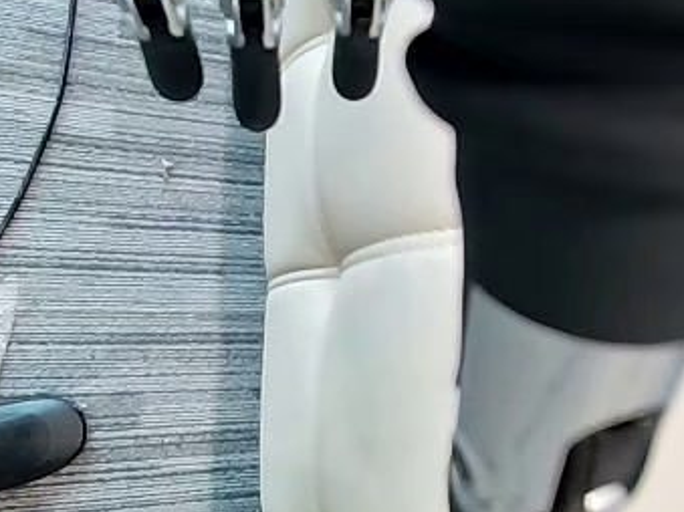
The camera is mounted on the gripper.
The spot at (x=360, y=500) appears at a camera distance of 36cm.
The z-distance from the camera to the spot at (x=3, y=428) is 51cm.
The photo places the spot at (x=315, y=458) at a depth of 41cm.
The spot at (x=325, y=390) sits 40cm from the camera.
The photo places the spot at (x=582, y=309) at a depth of 6cm.
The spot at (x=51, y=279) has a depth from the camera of 57cm.
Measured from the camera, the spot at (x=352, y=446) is 37cm away.
